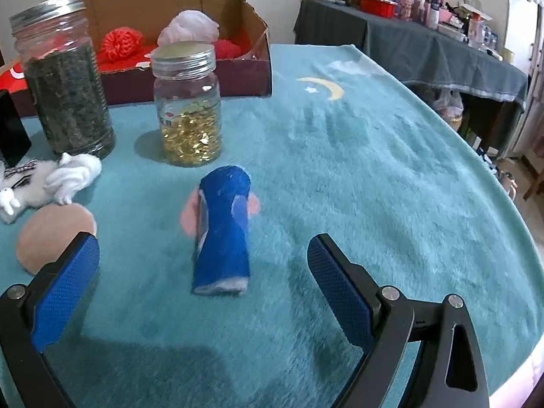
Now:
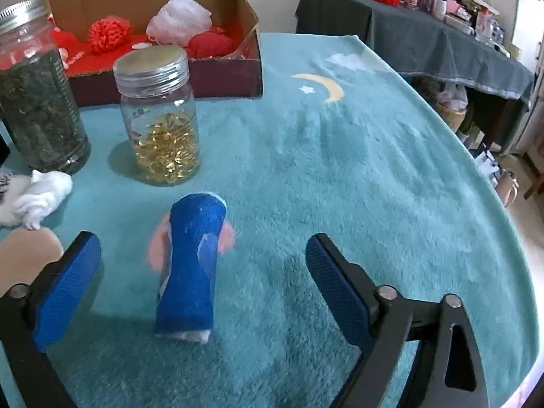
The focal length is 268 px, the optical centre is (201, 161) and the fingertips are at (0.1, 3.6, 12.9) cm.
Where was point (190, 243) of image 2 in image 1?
[224, 203]
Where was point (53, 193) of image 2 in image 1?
[88, 168]
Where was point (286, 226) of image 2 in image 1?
[304, 194]
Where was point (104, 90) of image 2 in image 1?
[127, 88]
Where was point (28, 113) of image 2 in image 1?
[64, 96]
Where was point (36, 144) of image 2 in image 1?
[67, 128]
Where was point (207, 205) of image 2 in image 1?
[235, 173]
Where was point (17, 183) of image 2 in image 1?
[44, 167]
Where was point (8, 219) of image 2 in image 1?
[37, 197]
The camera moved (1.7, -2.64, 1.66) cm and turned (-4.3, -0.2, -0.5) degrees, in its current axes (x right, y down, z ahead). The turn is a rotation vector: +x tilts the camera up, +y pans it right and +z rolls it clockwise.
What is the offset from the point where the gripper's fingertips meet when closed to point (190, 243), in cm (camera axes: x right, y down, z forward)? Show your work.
In image 1: (224, 203)
Lens distortion: small
Corrected for the turn = (224, 203) rotated by (4.3, 0.2, 0.5) degrees = (224, 183)
Parallax in y = 183 − 243 = -60 px
Pixels from centre = 183 − 161 = 22 px
Depth = (focal length × move down − pixels from centre × move ahead) / parallax = (268 × (-2.64) − 22 × 1.66) / (-60) = (-707.52 − 36.52) / (-60) = -744.04 / (-60) = 12.4 cm
Right of the camera = (x − centre x) × depth / focal length = (190 − 201) × 12.4 / 268 = -0.5 cm
Down from the camera = (y − centre y) × depth / focal length = (243 − 161) × 12.4 / 268 = 3.8 cm
Offset = (right, down, depth) − fingertips = (-0.5, 3.8, 12.4) − (0.1, 3.6, 12.9) = (-0.6, 0.2, -0.5) cm
If I closed now, would that point be between the fingertips? yes
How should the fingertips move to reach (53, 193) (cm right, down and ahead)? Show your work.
In image 1: (88, 168)
Lens distortion: too large to triangulate
Depth ≈ 13.9 cm
Right of the camera ≈ -8.7 cm
Down from the camera ≈ 1.9 cm
Offset = (right, down, depth) − fingertips = (-8.7, 1.9, 13.9) − (0.1, 3.6, 12.9) = (-8.8, -1.7, 1.0) cm
If I closed now, would that point be between the fingertips? no
